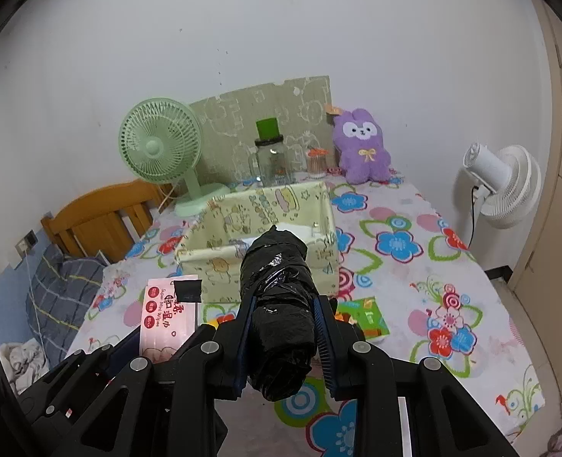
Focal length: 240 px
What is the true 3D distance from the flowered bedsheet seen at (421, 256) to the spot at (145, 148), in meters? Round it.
Estimated: 0.58 m.
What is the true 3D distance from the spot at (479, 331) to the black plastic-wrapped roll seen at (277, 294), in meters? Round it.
Estimated: 0.27 m.
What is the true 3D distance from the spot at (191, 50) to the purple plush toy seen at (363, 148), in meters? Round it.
Estimated: 0.57 m.
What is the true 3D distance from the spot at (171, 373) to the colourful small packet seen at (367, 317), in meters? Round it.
Estimated: 0.21 m.
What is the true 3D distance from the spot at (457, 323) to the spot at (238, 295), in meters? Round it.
Estimated: 0.28 m.
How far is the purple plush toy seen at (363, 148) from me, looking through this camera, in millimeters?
Estimated at 535 mm.
